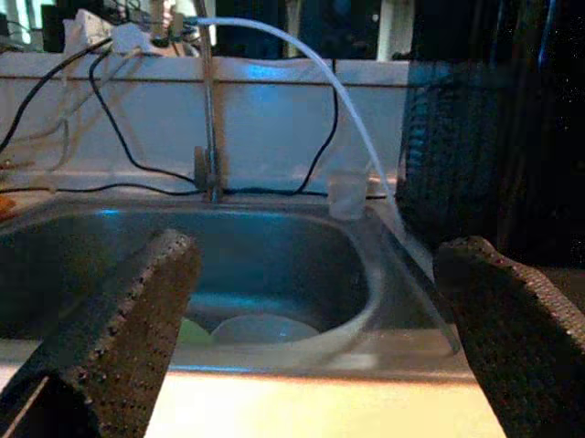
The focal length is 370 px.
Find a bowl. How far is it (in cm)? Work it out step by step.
Pixel: (261, 328)
Edges: (212, 331), (309, 326)
Apparent span = √((309 - 212)² + (331 - 326)²) = 97 px
Real span ≈ 14.1 cm
Depth = focal length · real span / apparent span = 370 · 14.1 / 97 = 53.8 cm
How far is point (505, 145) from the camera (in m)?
0.29
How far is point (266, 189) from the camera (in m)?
0.67
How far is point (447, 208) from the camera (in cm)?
38.1
